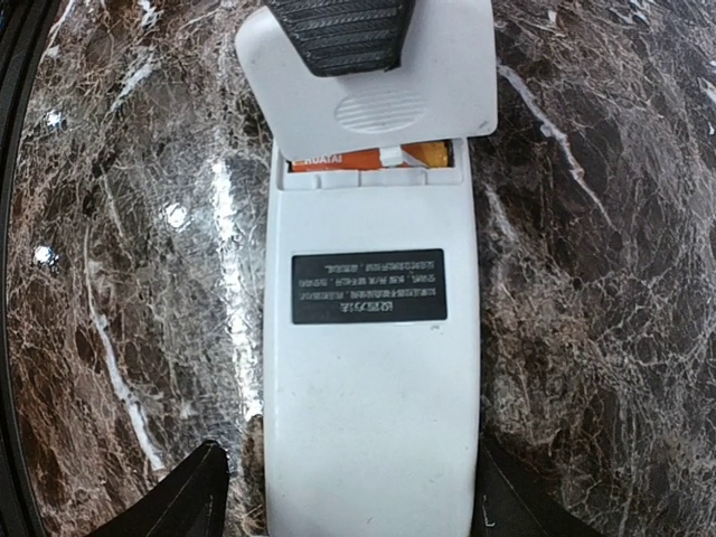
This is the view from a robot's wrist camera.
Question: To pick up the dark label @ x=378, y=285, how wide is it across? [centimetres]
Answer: Maybe 1.6 cm.

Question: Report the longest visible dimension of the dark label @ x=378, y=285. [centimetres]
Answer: around 3.6 cm

